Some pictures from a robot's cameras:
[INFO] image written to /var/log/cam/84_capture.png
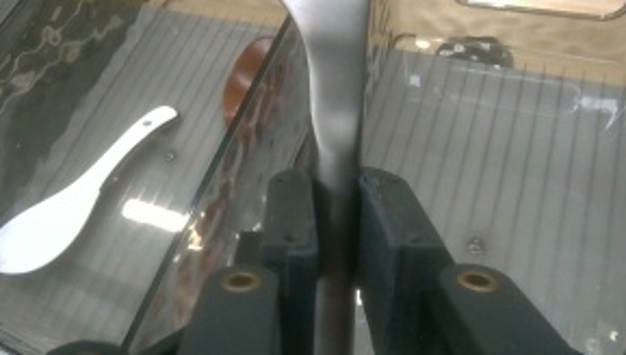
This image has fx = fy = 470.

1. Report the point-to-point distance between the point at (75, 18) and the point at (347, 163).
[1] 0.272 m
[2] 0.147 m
[1] 0.272 m
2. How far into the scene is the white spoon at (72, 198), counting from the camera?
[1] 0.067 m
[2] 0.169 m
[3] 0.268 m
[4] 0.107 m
[3] 0.268 m
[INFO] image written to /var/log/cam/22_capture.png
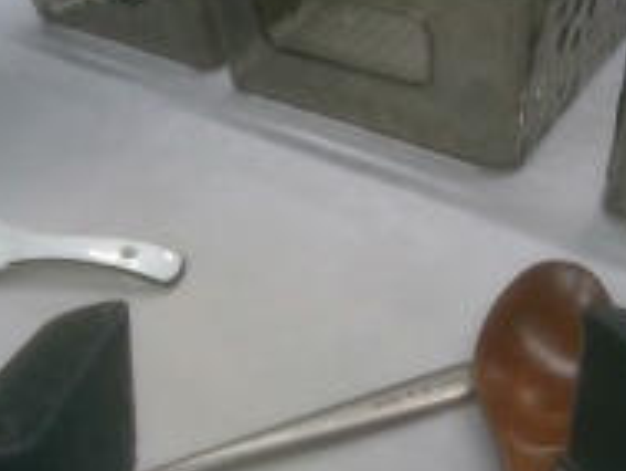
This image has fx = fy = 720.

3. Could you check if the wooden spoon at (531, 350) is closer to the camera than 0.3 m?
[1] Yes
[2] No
[1] Yes
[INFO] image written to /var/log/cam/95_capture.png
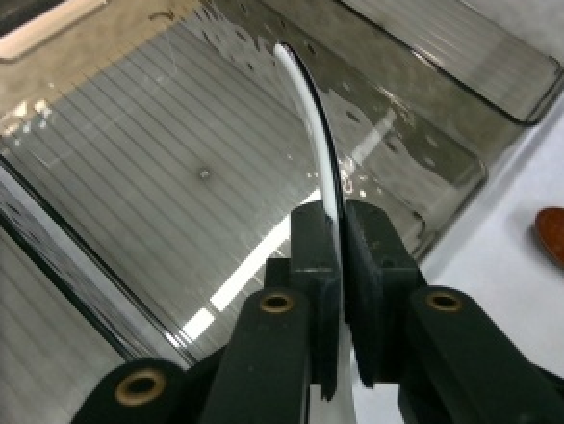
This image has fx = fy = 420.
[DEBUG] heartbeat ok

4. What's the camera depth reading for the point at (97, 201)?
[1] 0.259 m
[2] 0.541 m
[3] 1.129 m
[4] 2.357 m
[1] 0.259 m
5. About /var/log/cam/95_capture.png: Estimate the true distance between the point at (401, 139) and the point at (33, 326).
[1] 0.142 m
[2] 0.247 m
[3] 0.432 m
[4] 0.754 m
[2] 0.247 m
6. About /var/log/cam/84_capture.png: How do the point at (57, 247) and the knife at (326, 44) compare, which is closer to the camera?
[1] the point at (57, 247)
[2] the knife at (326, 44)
[2] the knife at (326, 44)
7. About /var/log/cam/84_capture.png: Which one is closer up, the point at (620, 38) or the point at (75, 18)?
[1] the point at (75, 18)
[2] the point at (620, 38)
[2] the point at (620, 38)
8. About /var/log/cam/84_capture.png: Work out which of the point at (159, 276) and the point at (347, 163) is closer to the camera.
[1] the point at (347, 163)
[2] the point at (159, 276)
[1] the point at (347, 163)
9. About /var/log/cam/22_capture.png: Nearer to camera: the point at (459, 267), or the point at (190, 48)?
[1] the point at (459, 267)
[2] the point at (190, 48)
[1] the point at (459, 267)
